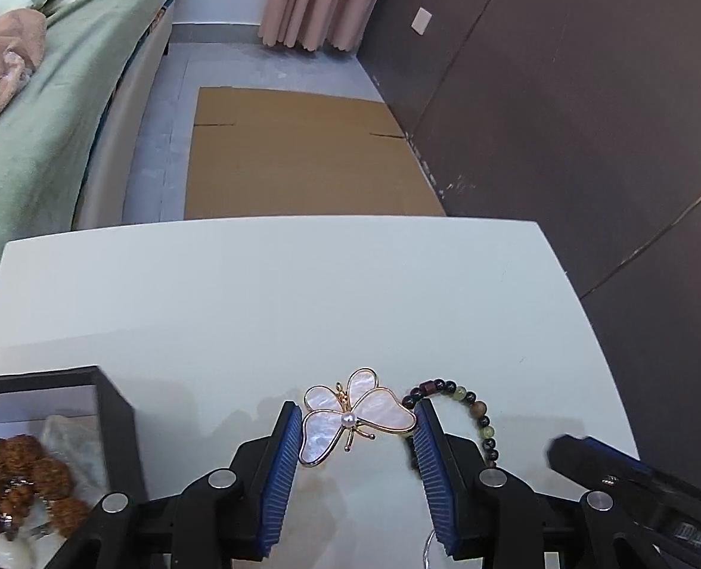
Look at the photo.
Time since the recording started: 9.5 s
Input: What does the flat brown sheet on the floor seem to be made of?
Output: Cardboard
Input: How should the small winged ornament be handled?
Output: Gently, without squeezing its wings hard
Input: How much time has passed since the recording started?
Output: 9.5 s
Input: what is distance of the dark wall near [623, 115] to the camera
Answer in cm. Digits only.
Output: 48.6
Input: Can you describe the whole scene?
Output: A gripper with two dark fingers is over a white table, with a butterfly-shaped ornament between its fingers and a beaded bracelet just behind. A dark open box holding brown beads sits at the left. Beyond the table are a bed with a green cover, a brown sheet on the floor, a pink curtain and a dark wall.
Input: what's the real distance the dark wall near [623, 115] to the white table near [260, 300]
Answer in cm. Digits only.
Output: 70.7
Input: Can you tell how far the white table near [260, 300] is from the camera (cm)? Digits only.
Output: 19.9
Input: How far is the pearl-white butterfly brooch near [349, 420] from the spot at [356, 374] (cm)? Digits only.
Output: 2.0
